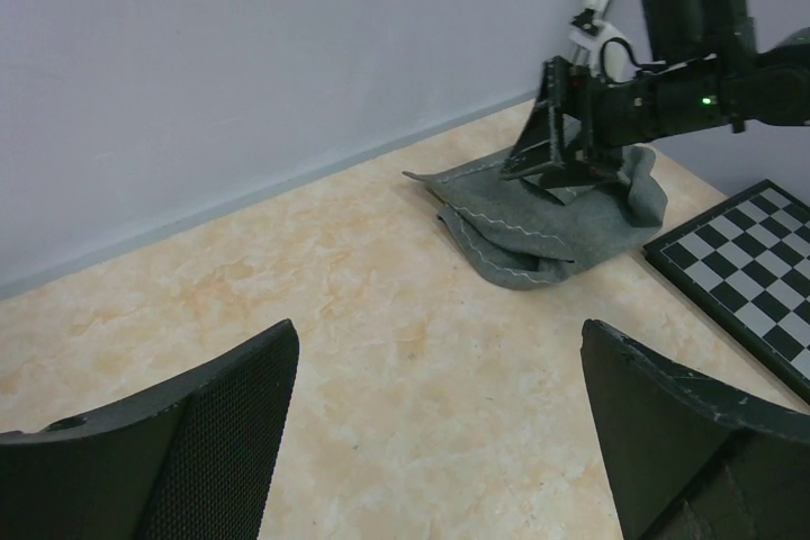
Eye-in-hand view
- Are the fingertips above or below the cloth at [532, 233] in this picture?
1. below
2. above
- 1
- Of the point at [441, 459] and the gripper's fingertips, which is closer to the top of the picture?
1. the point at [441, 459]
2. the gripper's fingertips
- 2
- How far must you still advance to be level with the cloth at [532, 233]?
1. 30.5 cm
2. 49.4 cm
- 1
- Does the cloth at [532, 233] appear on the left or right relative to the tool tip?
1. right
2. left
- 1
